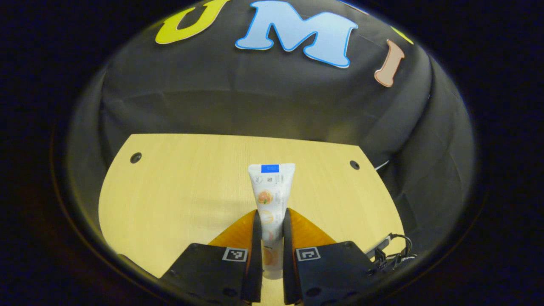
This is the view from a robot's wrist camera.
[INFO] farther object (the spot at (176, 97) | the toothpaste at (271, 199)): The spot at (176, 97).
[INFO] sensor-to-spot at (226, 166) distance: 15.3 in.
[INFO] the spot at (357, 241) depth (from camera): 10.0 in.
